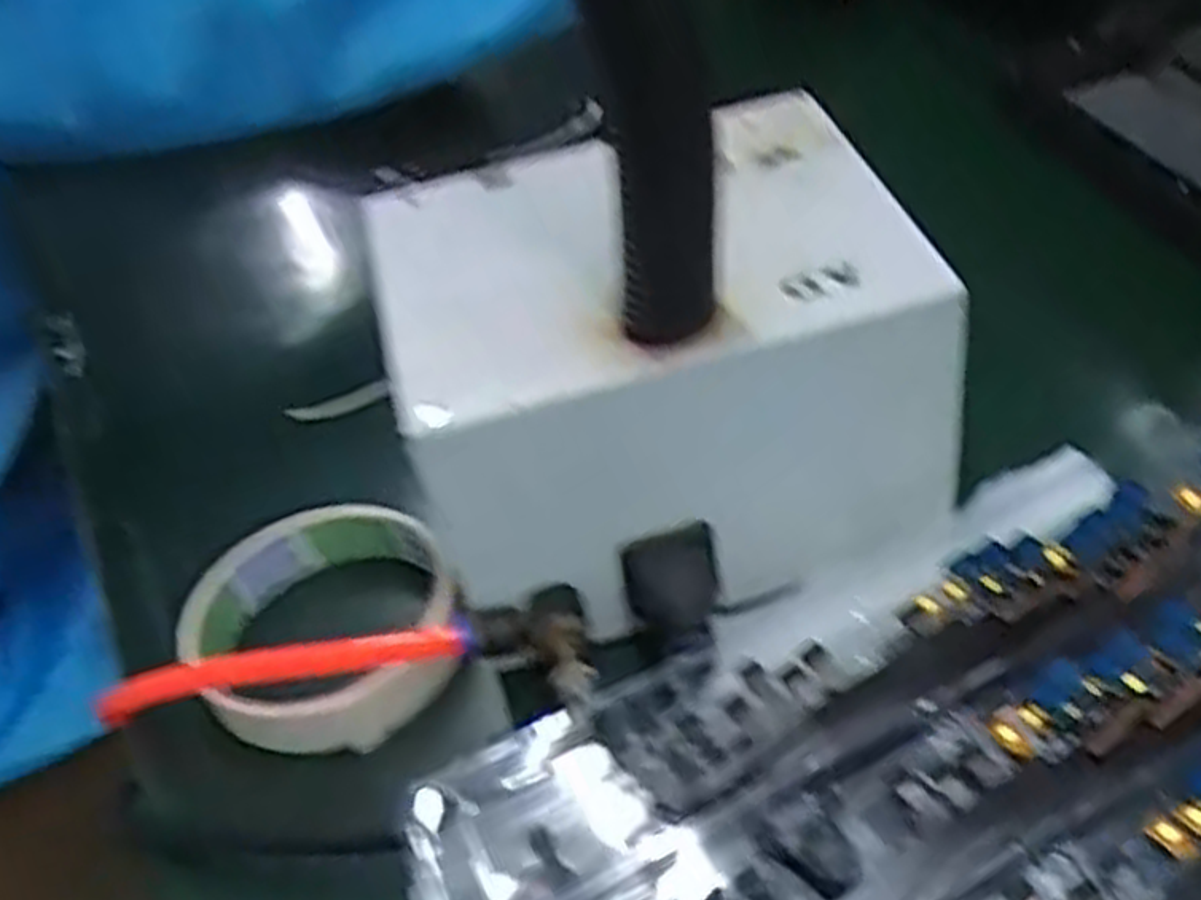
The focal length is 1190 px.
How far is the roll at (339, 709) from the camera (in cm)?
38.6
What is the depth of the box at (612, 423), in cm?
37.4
